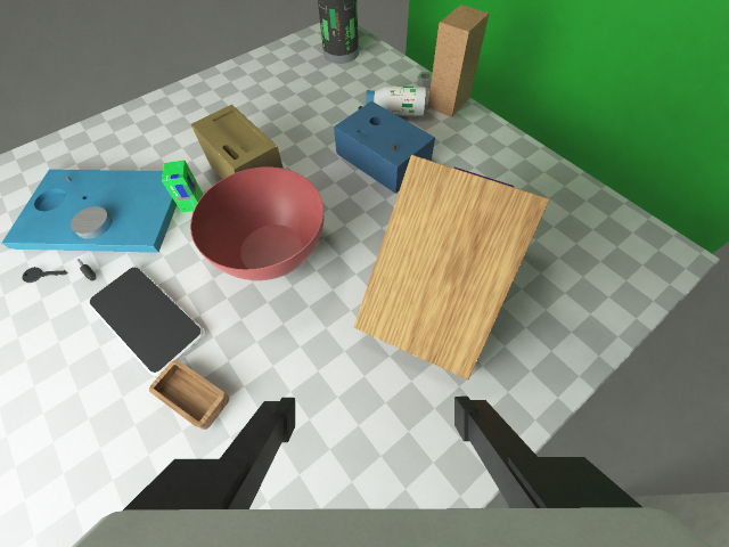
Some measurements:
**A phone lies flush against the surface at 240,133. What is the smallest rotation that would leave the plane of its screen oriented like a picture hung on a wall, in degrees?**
90

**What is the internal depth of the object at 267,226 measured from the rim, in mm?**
69

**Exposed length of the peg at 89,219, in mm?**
12

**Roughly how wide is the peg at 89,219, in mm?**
45

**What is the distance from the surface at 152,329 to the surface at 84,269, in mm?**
135

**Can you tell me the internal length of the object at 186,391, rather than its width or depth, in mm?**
64

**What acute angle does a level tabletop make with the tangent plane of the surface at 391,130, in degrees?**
0

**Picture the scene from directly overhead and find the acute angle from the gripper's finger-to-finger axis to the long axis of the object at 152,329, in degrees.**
40

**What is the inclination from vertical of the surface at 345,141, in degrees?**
1

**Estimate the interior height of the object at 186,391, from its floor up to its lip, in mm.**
12

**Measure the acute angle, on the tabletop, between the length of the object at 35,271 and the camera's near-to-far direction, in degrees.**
79

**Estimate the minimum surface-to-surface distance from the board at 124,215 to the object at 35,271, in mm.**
29

